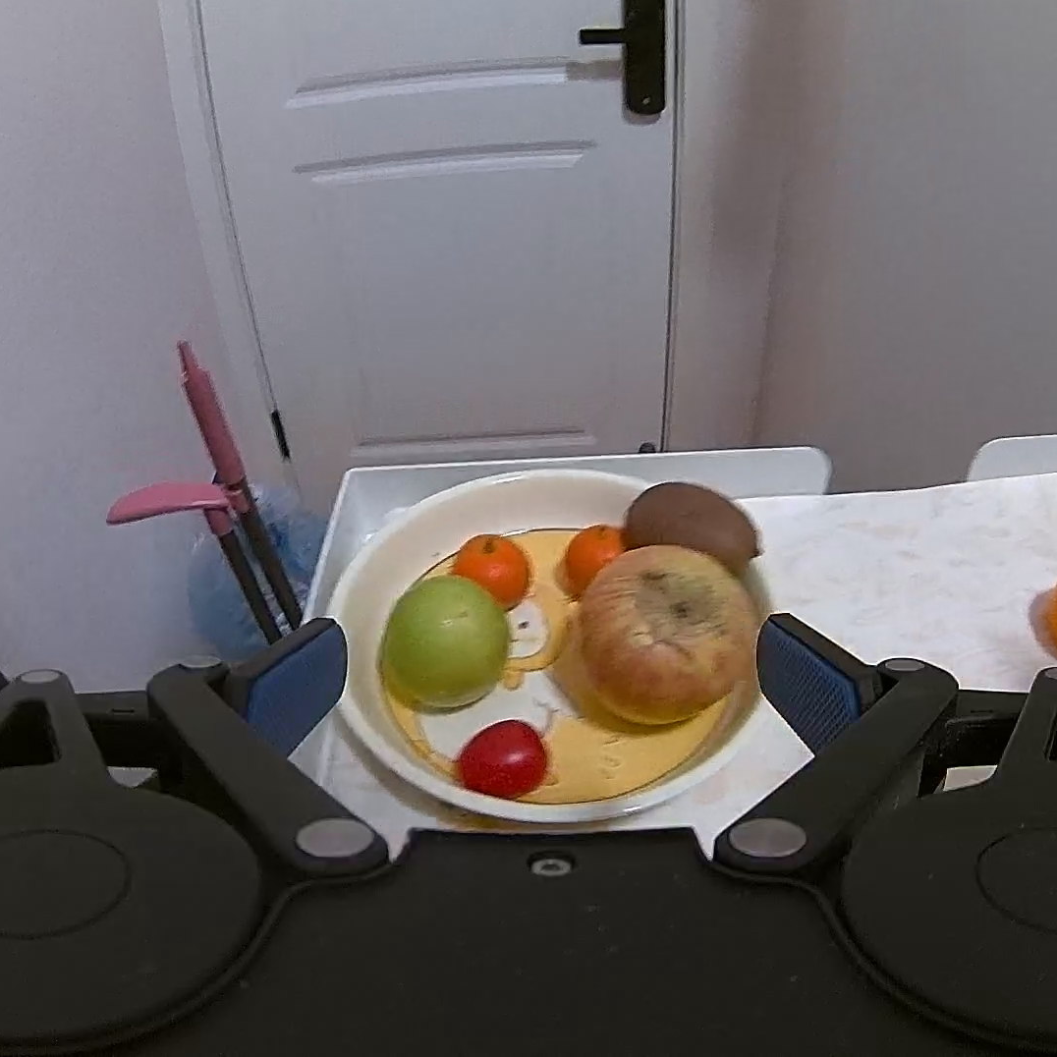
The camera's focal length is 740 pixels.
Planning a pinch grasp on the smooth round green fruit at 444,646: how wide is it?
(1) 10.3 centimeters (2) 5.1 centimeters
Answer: (2) 5.1 centimeters
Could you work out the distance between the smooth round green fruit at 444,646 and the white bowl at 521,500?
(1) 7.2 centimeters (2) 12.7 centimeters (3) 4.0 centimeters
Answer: (2) 12.7 centimeters
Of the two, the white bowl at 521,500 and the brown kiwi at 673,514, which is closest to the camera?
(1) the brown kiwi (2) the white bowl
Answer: (1) the brown kiwi
